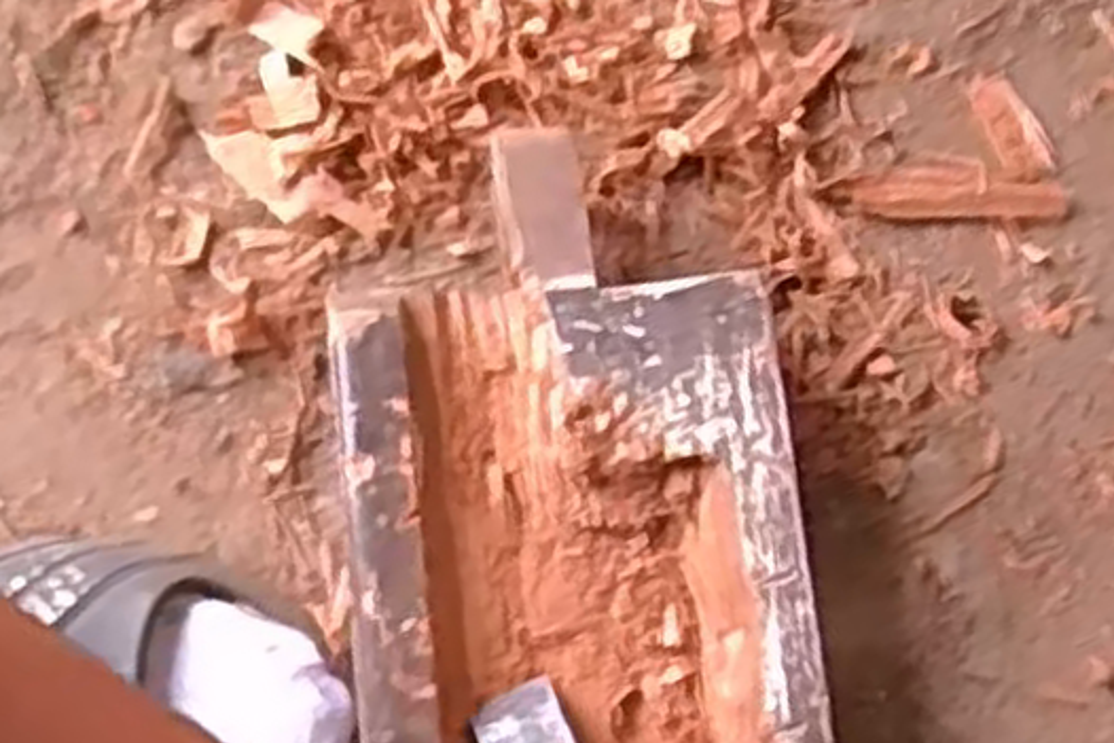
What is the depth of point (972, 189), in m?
0.528
